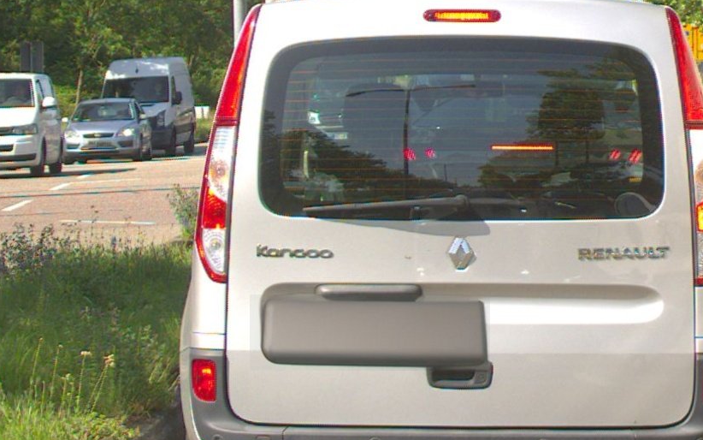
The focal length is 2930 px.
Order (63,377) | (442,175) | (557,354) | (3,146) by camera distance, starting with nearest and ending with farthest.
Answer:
(557,354) → (442,175) → (63,377) → (3,146)

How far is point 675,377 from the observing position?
28.7 ft

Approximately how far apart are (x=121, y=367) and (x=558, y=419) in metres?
3.48

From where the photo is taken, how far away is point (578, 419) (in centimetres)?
875

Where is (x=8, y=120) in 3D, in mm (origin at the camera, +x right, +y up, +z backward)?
(-5999, 1740, -51656)

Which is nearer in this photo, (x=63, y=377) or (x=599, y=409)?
(x=599, y=409)

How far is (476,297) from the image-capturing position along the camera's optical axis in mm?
8757

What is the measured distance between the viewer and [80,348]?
526 inches

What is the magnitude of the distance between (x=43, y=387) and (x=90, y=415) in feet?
2.73

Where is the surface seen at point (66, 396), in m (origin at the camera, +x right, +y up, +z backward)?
(-1.16, -0.72, -12.07)

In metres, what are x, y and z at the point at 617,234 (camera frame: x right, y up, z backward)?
(0.79, -0.04, -8.71)

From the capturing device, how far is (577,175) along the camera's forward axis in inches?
344

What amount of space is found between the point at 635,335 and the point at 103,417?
287 cm

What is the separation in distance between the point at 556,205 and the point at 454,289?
1.57 feet

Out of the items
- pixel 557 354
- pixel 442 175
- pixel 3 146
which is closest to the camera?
pixel 557 354

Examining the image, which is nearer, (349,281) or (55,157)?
(349,281)

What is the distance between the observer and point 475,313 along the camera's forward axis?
8760 mm

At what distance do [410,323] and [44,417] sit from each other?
1.99 m

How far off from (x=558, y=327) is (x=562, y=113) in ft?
6.17

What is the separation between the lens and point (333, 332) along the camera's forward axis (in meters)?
8.96

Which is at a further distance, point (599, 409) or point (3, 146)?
point (3, 146)

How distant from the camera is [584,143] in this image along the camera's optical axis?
10.5 metres

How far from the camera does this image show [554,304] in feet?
28.7
